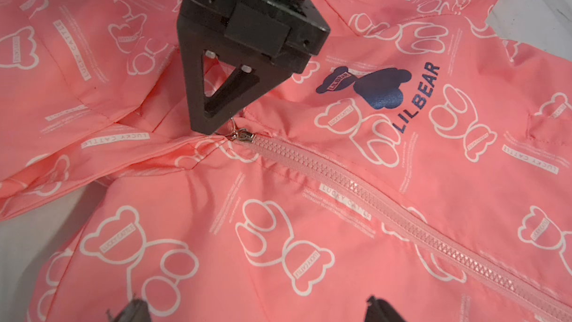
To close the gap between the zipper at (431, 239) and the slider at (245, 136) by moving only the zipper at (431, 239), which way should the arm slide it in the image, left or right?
left
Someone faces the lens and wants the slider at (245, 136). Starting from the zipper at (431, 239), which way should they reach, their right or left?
right
